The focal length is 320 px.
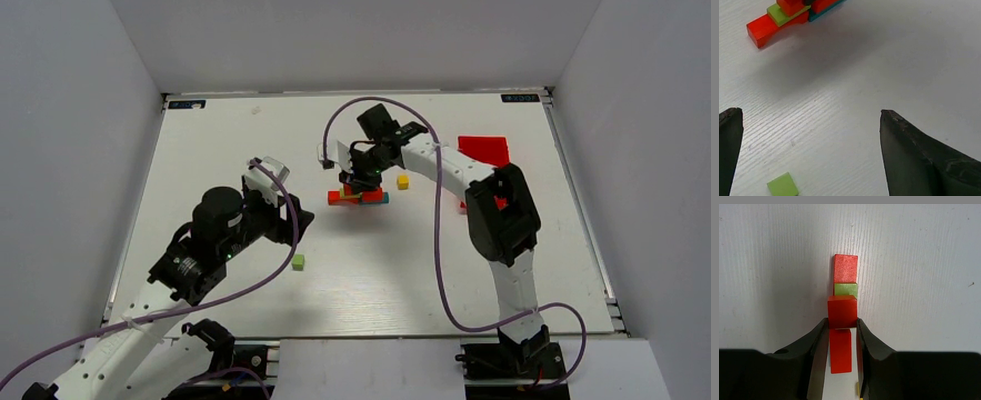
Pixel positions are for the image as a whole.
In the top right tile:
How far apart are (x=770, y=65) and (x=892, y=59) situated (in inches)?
6.23

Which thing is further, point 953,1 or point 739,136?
point 953,1

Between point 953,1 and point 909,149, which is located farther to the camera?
point 953,1

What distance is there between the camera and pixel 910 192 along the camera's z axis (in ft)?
0.325

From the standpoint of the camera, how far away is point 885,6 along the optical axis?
44.5 centimetres

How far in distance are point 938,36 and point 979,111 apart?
11.4 centimetres

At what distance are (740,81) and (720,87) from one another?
25mm

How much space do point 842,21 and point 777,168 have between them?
0.679 feet

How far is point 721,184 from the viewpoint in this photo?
0.118 metres

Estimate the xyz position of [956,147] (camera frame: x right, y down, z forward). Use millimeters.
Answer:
(130, 60, 406)

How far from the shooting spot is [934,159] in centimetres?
8.9

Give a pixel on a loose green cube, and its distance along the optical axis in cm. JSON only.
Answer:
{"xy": [782, 188], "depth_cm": 33.7}

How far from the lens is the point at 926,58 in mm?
434

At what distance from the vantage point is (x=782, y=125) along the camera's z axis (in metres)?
0.370

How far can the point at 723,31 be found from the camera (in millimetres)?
387

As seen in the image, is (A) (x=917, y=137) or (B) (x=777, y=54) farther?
(B) (x=777, y=54)

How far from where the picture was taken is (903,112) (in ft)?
1.329

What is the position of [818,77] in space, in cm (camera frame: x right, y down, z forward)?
(-3.9, -2.5, 39.5)
